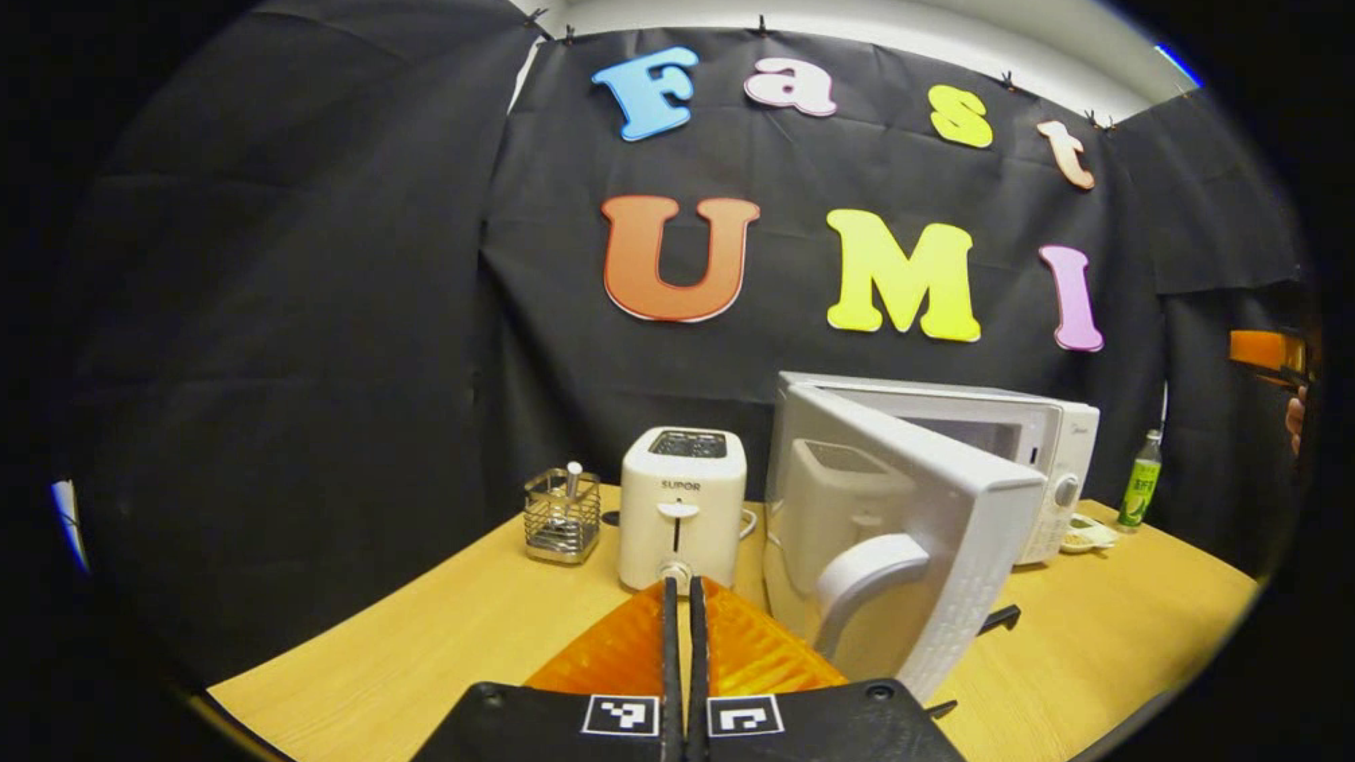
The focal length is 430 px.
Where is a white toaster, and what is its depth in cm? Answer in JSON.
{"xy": [681, 474], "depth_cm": 37.0}
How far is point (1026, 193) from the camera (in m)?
0.72
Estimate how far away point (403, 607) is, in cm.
28.2
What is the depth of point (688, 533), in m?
0.37
